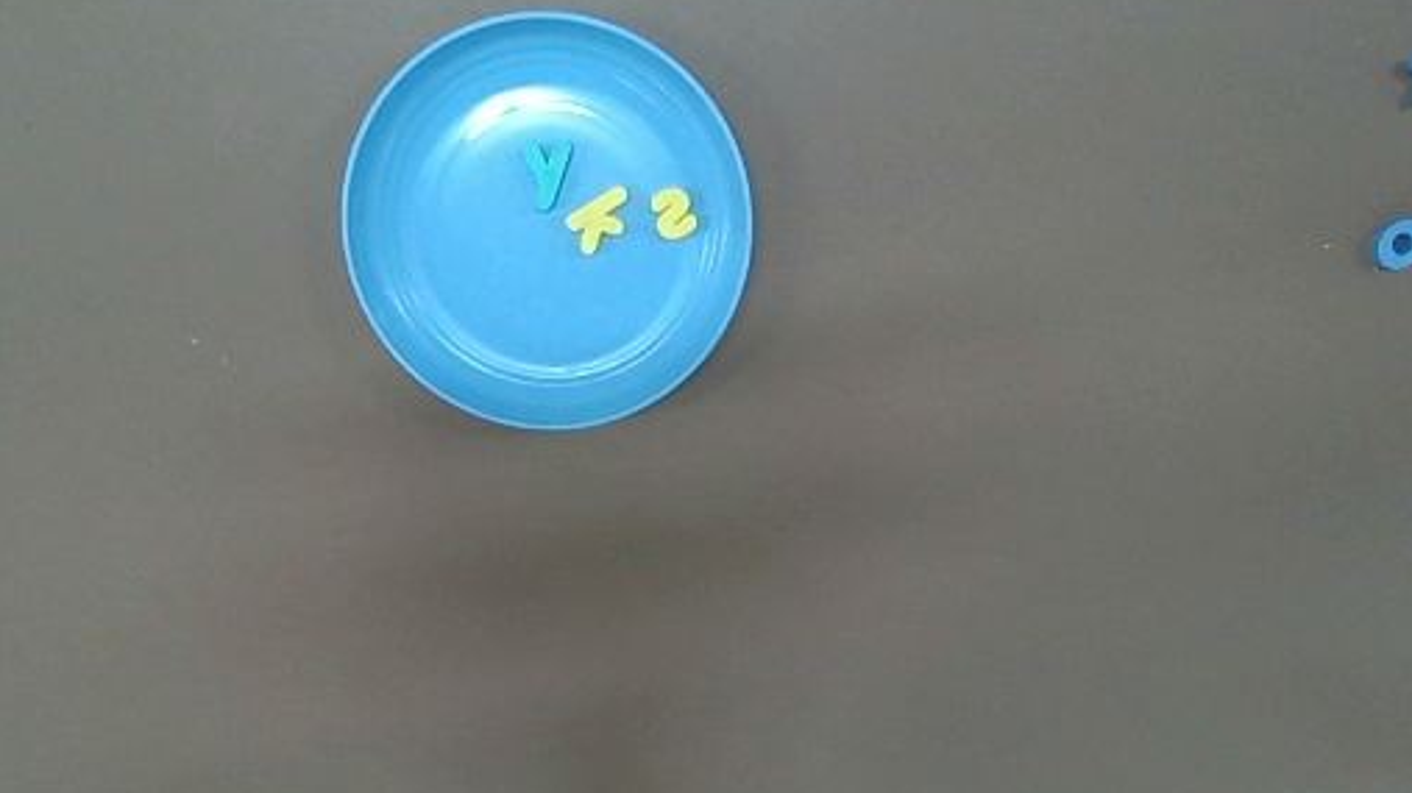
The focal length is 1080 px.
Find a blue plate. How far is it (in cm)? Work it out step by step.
Location: (544, 182)
Opposite edges: (547, 15), (547, 427)
Span in the image = 427 - 15 = 412 px
Actual span ≈ 19.5 cm
Depth = focal length * actual span / span in the image = 1080 * 19.5 / 412 = 51.1 cm
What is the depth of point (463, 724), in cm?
64.2
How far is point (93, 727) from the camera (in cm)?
64.1
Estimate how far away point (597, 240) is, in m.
0.536
